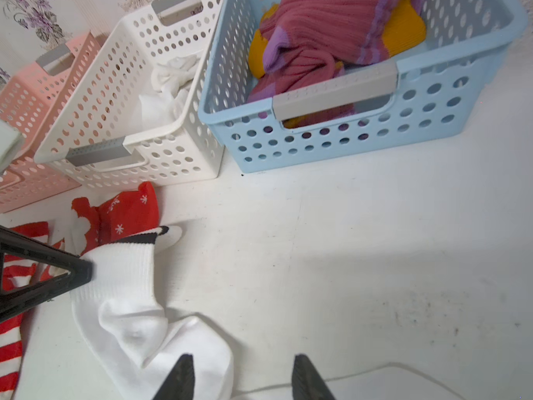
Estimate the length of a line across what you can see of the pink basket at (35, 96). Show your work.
Physical size ≈ 31.9 cm
Opposite edges: (10, 210), (77, 36)
Apparent size = √((77 - 10)² + (210 - 36)²) = 186 px
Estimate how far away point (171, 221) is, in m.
0.29
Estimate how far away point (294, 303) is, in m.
0.20
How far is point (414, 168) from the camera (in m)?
0.21
